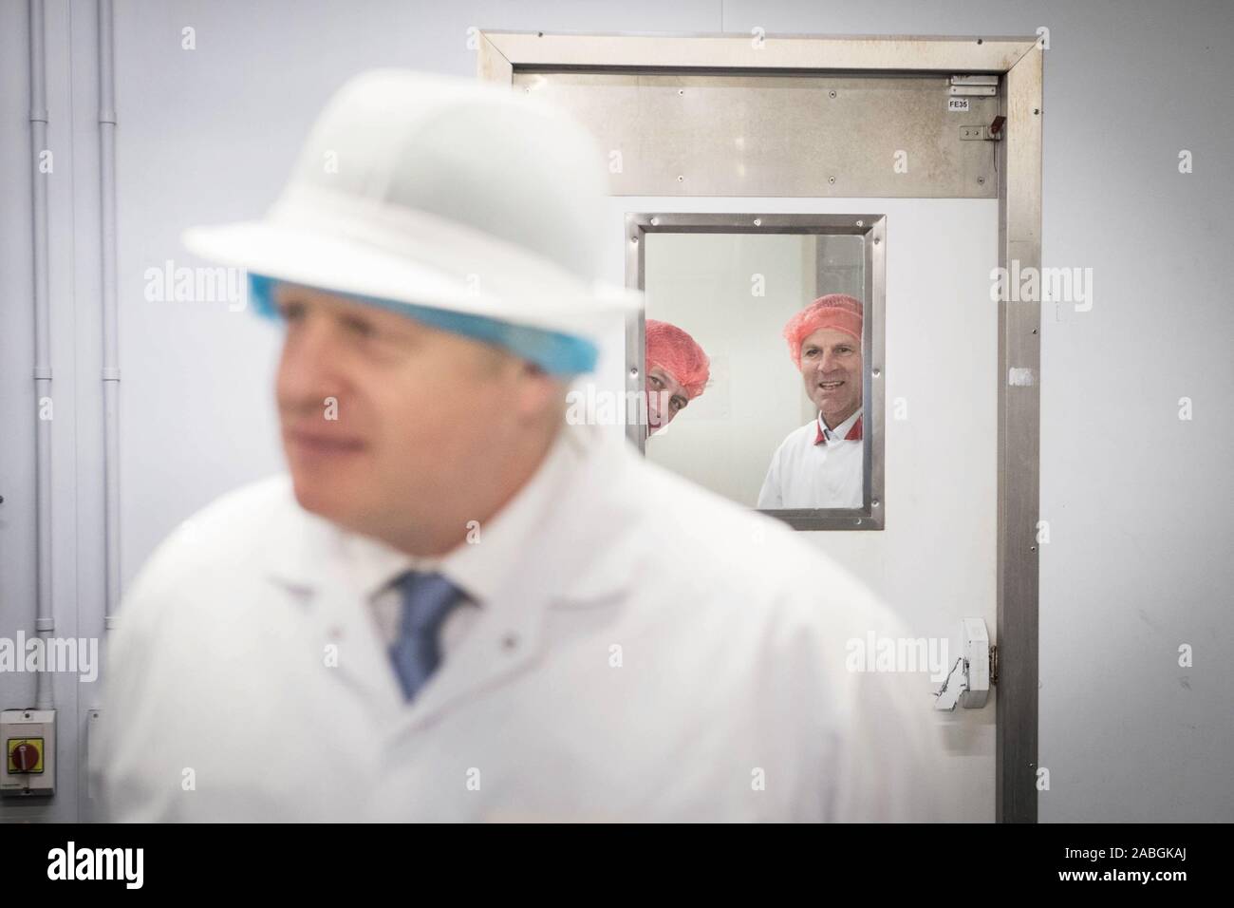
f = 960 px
The white hard hat at [439, 206] has a depth from the camera of 60 centimetres.
The point at [1118, 311] has a depth from the camera of 72 centimetres.
The point at [785, 90] has a depth from the camera of 70 centimetres.
The blue hairnet at [465, 324] has a depth from the camera of 62 centimetres.
The point at [292, 766] has a depth from the camera of 67 centimetres.
The white lab coat at [534, 680] has a depth from the camera of 66 centimetres.
The actual distance between the white lab coat at [534, 680] and the blue tie at [420, 627] is close to 9 centimetres.
The depth at the blue tie at [420, 627] is 65 centimetres.
